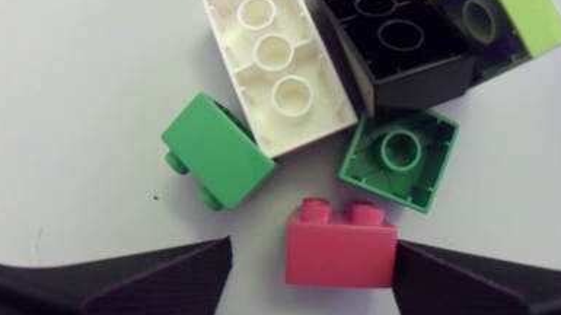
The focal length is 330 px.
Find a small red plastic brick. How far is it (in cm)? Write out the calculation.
Location: (343, 242)
Edge pixels: (285, 240), (396, 248)
Size in the image = sqrt((396 - 285)^2 + (248 - 240)^2) = 111 px
Physical size: about 3.2 cm
Distance = focal length * physical size / size in the image = 330 * 3.2 / 111 = 9.5 cm
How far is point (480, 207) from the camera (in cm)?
12.2
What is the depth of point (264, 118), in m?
0.10
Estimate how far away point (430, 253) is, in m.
0.09
